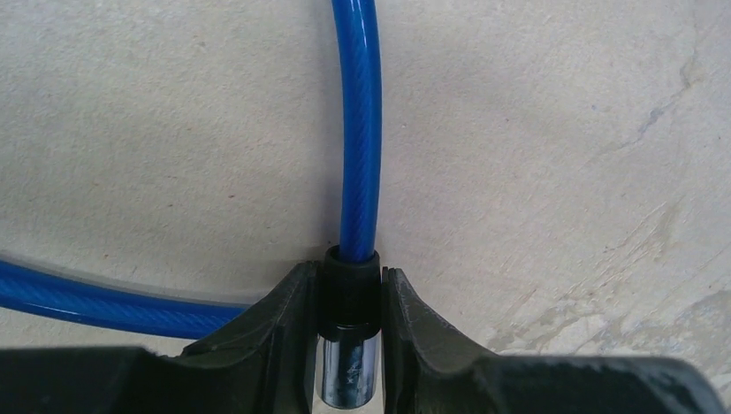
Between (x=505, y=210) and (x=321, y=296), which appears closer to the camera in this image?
(x=321, y=296)

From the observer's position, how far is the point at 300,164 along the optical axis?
0.134m

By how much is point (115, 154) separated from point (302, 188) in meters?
0.059

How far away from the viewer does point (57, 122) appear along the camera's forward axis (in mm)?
111

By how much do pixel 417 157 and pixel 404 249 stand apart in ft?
0.130

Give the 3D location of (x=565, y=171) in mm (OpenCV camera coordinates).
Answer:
(89, -16, 167)

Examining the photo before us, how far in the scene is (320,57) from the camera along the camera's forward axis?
0.123 m

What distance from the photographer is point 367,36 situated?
110 mm

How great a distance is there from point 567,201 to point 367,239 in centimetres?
10.4

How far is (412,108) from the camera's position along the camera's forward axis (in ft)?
0.452

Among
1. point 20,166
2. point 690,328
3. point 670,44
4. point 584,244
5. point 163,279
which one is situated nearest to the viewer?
point 20,166

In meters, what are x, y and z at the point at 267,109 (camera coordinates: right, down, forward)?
(-0.032, -0.032, 0.125)

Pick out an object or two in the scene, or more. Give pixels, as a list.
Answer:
- blue cable lock [360,129]

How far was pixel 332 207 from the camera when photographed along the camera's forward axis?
14.4 centimetres

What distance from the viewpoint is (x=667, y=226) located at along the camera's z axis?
7.89 inches

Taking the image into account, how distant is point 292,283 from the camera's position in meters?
0.116

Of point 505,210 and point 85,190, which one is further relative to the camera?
point 505,210

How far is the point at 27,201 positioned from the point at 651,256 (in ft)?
0.914
